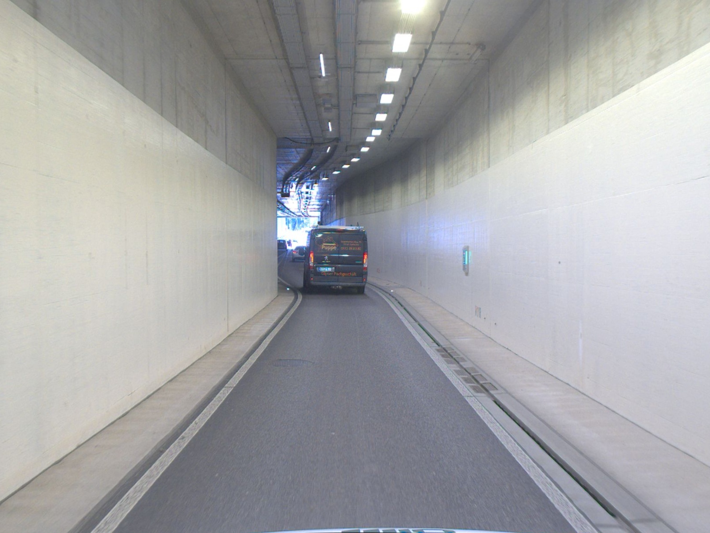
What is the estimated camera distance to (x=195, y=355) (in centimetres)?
1012

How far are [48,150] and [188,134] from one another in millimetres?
4745

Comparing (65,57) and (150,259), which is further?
(150,259)

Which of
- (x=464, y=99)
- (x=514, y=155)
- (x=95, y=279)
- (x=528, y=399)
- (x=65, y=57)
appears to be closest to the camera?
(x=65, y=57)

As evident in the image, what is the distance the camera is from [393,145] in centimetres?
2676

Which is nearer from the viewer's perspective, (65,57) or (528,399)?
(65,57)

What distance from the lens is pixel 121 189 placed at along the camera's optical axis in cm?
687

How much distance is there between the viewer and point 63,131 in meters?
5.33

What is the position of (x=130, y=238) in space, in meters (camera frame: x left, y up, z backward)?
(2.22, 0.27, -7.10)

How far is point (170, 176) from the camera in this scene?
8720 millimetres

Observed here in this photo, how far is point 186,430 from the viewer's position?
653cm

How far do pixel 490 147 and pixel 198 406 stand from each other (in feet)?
26.0

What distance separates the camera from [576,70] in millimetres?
8444

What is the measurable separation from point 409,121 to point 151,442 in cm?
1530

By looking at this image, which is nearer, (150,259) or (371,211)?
(150,259)

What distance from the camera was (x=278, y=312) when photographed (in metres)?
17.8

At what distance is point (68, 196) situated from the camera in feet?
18.1

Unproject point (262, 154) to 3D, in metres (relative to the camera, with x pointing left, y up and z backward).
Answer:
(2.44, 2.82, -18.97)

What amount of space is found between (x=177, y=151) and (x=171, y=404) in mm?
3256

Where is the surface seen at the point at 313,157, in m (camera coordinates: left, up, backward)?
(1.68, 4.23, -29.08)

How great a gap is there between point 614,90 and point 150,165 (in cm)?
497

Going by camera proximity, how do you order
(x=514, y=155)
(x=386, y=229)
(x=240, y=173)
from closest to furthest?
(x=514, y=155)
(x=240, y=173)
(x=386, y=229)

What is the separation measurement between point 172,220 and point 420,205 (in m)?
16.8
